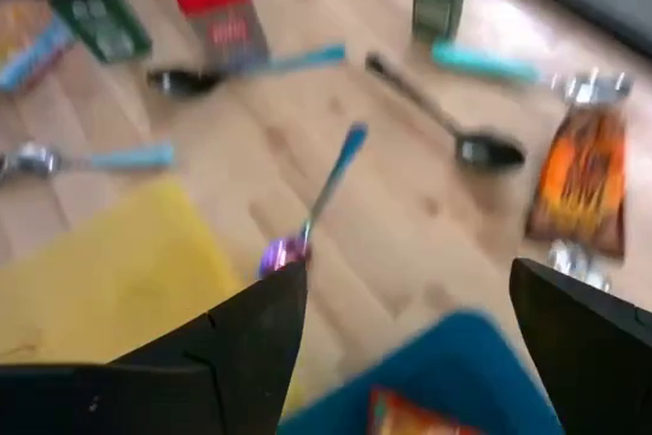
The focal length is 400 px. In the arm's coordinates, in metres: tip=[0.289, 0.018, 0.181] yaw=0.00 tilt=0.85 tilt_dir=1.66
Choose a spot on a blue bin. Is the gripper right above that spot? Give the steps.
Blue bin: pixel (457, 370)
Where the gripper would land: (422, 366)
Error right in the picture ≈ 0.023 m
Error up in the picture ≈ -0.002 m
Picture right, in the arm's axes = (cos(yaw), sin(yaw)) = (cos(0.00), sin(0.00)) = (1.000, 0.000)
Picture up, in the arm's axes = (-sin(yaw), cos(yaw)) = (0.000, 1.000)
Move = error right × picture right + error up × picture up = 0.023 × (1.000, 0.000) + (-0.002) × (0.000, 1.000) = (0.023, -0.002) m
Goal = tip + move = (0.289, 0.018) + (0.023, -0.002) = (0.312, 0.016) m
Length of the move = √(0.023² + (-0.002)²) = 0.023 m
Lined up (within 0.02 m)? 0.023 ≥ 0.02, so no
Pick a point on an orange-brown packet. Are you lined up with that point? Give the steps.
Orange-brown packet: pixel (577, 209)
Where the gripper would land: (422, 366)
Error right in the picture ≈ 0.130 m
Error up in the picture ≈ 0.118 m
Picture right, in the arm's axes = (cos(yaw), sin(yaw)) = (cos(0.00), sin(0.00)) = (1.000, 0.000)
Picture up, in the arm's axes = (-sin(yaw), cos(yaw)) = (0.000, 1.000)
Move = error right × picture right + error up × picture up = 0.130 × (1.000, 0.000) + 0.118 × (0.000, 1.000) = (0.130, 0.118) m
Goal = tip + move = (0.289, 0.018) + (0.130, 0.118) = (0.419, 0.136) m
Length of the move = √(0.130² + 0.118²) = 0.176 m
Lined up (within 0.02 m)? 0.176 ≥ 0.02, so no
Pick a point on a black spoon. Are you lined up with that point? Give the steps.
Black spoon: pixel (485, 151)
Where the gripper would land: (422, 366)
Error right in the picture ≈ 0.063 m
Error up in the picture ≈ 0.175 m
Picture right, in the arm's axes = (cos(yaw), sin(yaw)) = (cos(0.00), sin(0.00)) = (1.000, 0.000)
Picture up, in the arm's axes = (-sin(yaw), cos(yaw)) = (0.000, 1.000)
Move = error right × picture right + error up × picture up = 0.063 × (1.000, 0.000) + 0.175 × (0.000, 1.000) = (0.063, 0.175) m
Goal = tip + move = (0.289, 0.018) + (0.063, 0.175) = (0.352, 0.193) m
Length of the move = √(0.063² + 0.175²) = 0.186 m
Lined up (within 0.02 m)? 0.186 ≥ 0.02, so no
